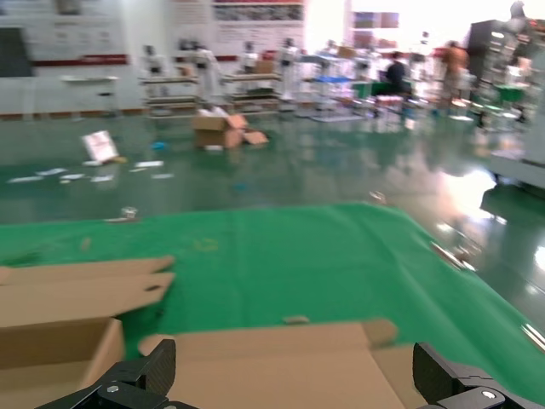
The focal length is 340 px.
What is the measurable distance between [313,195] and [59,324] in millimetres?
2610

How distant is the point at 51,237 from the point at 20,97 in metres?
7.748

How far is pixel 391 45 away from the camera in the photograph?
6.358 meters

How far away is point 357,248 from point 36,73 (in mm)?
8042

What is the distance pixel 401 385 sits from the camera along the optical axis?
0.326 m

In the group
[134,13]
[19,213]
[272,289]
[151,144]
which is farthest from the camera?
[134,13]

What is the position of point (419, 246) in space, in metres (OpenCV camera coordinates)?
(0.267, 0.074, 0.612)

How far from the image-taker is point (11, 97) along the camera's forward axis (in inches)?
256.53

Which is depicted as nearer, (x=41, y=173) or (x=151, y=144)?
(x=41, y=173)

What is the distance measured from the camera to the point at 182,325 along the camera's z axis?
0.442 meters

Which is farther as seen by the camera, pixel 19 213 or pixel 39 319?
pixel 19 213

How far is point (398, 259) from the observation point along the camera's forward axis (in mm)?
575

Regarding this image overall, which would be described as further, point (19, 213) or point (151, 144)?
point (151, 144)

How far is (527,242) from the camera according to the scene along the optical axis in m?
2.149

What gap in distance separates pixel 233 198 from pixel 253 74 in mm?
3950

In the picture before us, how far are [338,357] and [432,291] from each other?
0.204 meters

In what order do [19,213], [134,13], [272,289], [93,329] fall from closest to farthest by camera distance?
[93,329] < [272,289] < [19,213] < [134,13]

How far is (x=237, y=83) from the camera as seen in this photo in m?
6.307

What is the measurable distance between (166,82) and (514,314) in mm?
6344

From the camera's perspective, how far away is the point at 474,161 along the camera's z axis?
3747 mm

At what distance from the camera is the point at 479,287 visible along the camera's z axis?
0.499m

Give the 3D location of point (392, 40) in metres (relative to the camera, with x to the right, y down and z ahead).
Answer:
(2.252, -3.178, 6.326)

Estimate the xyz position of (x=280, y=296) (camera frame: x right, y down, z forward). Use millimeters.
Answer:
(9, 133, 491)
